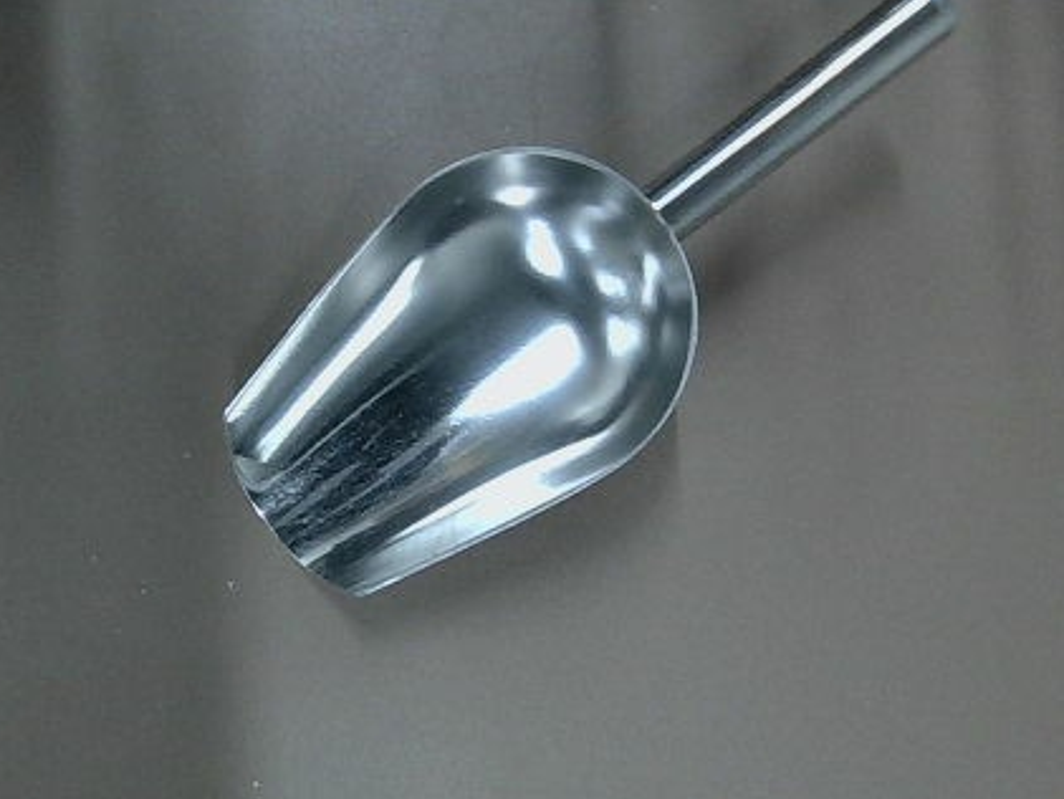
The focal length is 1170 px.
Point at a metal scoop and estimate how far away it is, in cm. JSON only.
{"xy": [468, 398], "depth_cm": 34.5}
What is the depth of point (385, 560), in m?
0.352
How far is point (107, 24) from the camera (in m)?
0.371
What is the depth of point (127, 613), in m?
0.369
